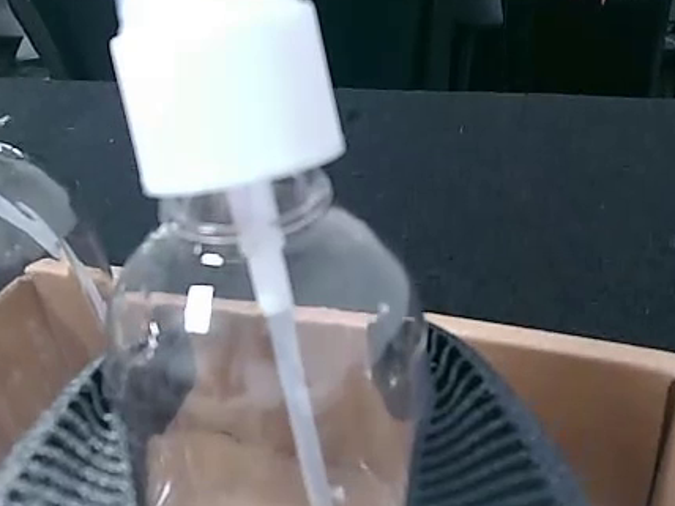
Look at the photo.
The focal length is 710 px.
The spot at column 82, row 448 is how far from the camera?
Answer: Roughly 0.096 meters
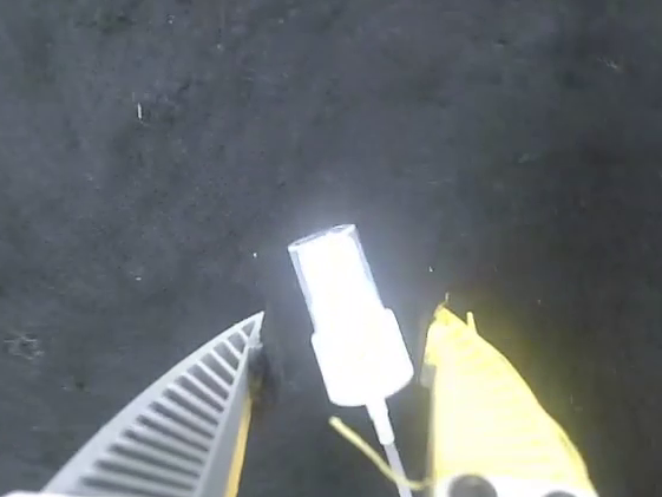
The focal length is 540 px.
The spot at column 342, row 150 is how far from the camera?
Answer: Roughly 0.138 meters
